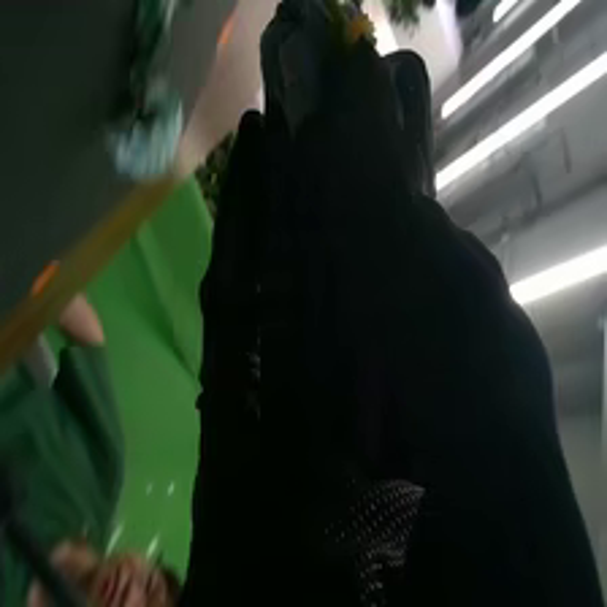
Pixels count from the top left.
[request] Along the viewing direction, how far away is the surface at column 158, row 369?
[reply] 129 cm
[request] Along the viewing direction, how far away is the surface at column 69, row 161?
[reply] 20 cm
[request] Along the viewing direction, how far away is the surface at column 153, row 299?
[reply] 132 cm
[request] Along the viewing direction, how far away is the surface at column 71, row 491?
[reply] 78 cm
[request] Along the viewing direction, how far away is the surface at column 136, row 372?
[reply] 122 cm
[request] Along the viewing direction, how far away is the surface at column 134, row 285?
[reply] 127 cm
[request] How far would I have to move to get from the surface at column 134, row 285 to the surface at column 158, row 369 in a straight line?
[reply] 22 cm
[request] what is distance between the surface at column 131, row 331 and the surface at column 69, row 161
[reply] 118 cm
